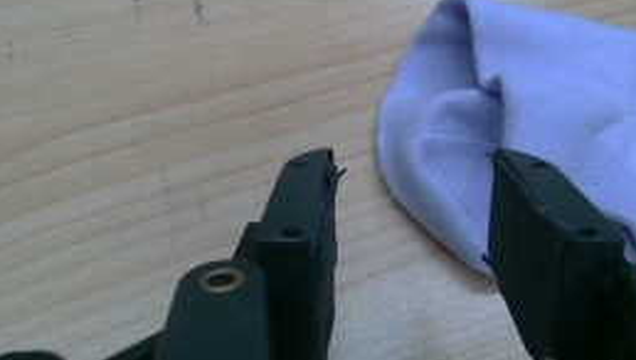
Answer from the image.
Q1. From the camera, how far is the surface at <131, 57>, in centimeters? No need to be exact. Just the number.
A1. 18

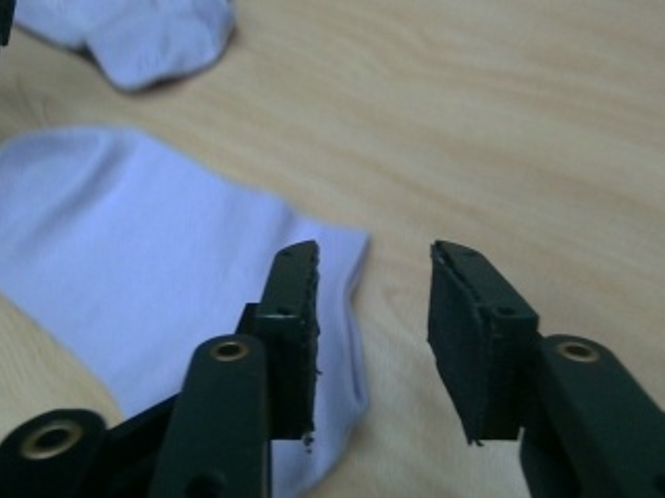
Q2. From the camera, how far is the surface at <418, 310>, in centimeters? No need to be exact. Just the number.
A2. 14

